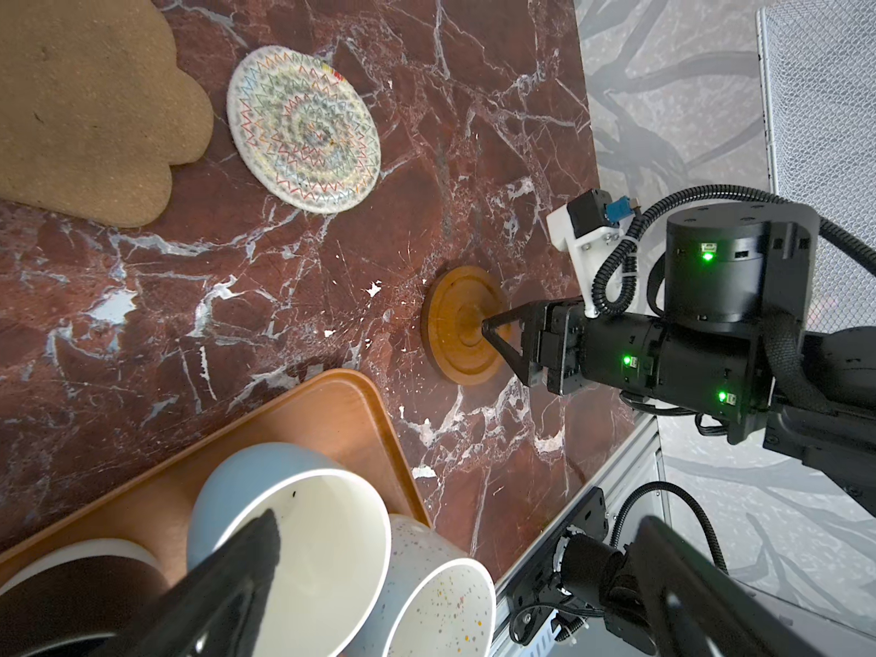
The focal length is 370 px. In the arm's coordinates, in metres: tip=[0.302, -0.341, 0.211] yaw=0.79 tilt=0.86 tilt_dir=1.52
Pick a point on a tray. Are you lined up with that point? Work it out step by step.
Tray: at (330, 416)
Going straight down, the gripper lands at: (306, 457)
Offset right in the image ≈ 0.051 m
Offset up in the image ≈ 0.001 m
Image right, in the arm's axes = (cos(yaw), sin(yaw)) = (cos(0.79), sin(0.79)) = (0.704, 0.710)
Image up, in the arm's axes = (-sin(yaw), cos(yaw)) = (-0.710, 0.704)
Move = offset right × image right + offset up × image up = 0.051 × (0.704, 0.710) + 0.001 × (-0.710, 0.704) = (0.035, 0.037) m
Target = tip + move = (0.302, -0.341) + (0.035, 0.037) = (0.337, -0.304) m
Distance to move = √(0.035² + 0.037²) = 0.051 m
Lined up (within 0.02 m)? 0.051 ≥ 0.02, so no
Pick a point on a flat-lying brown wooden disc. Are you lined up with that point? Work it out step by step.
Flat-lying brown wooden disc: at (465, 297)
Going straight down, the gripper lands at: (306, 457)
Offset right in the image ≈ 0.179 m
Offset up in the image ≈ 0.094 m
Image right, in the arm's axes = (cos(yaw), sin(yaw)) = (cos(0.79), sin(0.79)) = (0.704, 0.710)
Image up, in the arm's axes = (-sin(yaw), cos(yaw)) = (-0.710, 0.704)
Move = offset right × image right + offset up × image up = 0.179 × (0.704, 0.710) + 0.094 × (-0.710, 0.704) = (0.059, 0.193) m
Target = tip + move = (0.302, -0.341) + (0.059, 0.193) = (0.361, -0.148) m
Distance to move = √(0.059² + 0.193²) = 0.202 m
Lined up (within 0.02 m)? 0.202 ≥ 0.02, so no
